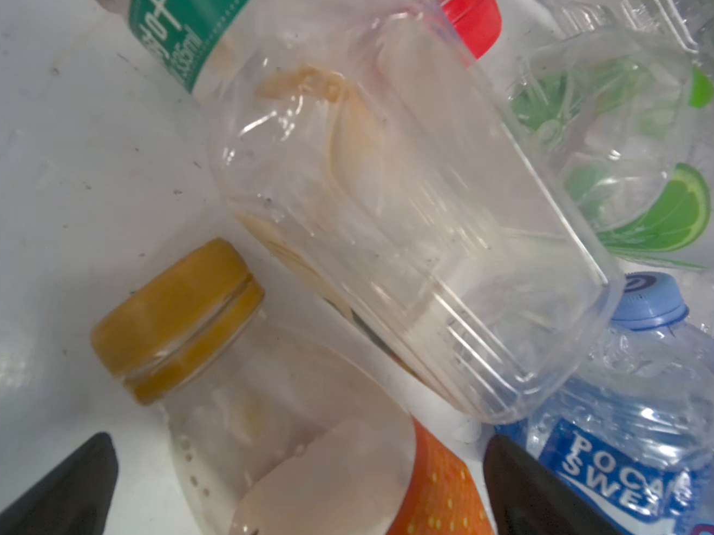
1. If you read the image row by row starting at the top edge, which of the teal-label bottle located at (198, 13) or the blue-label bottle located at (614, 484) comes up first?
The teal-label bottle
2. In normalised coordinates running from -1 at the right edge to +1 at the left edge, is the blue-label bottle located at (614, 484)'s horizontal coordinate negative or positive?
Negative
3. Lowering the maximum range of a depth filter until one of the blue-label bottle located at (614, 484) or the teal-label bottle located at (198, 13) is dropped, which goes first?
The blue-label bottle
4. Would the blue-label bottle located at (614, 484) take up less of the picture if it were relocated to the teal-label bottle located at (198, 13)'s position?
No
5. If an object sitting exactly at the photo's centre swapped places with the teal-label bottle located at (198, 13), which way would that object move, right or left?
Left
6. If the blue-label bottle located at (614, 484) were pushed sideways toward the image's nearest edge, would it go left or right?
Right
